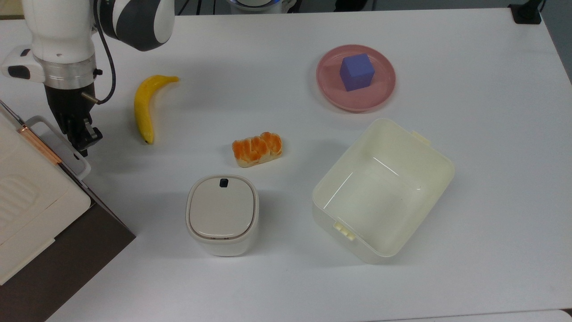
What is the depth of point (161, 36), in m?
0.628
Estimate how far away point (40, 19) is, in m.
0.542
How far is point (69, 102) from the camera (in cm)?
64.3
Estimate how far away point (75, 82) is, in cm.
61.9
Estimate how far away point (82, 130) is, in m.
0.693
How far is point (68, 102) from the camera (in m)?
0.643
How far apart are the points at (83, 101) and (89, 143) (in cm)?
7.5
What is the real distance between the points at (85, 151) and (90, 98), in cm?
13.3
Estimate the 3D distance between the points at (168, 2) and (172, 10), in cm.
1.7
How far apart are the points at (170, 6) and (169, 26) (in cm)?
3.0
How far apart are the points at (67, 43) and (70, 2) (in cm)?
6.2
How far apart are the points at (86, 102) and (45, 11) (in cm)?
16.5
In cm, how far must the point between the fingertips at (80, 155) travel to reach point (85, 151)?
2.5
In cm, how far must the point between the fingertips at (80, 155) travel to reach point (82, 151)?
2.8
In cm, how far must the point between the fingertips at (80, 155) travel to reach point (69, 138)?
5.0
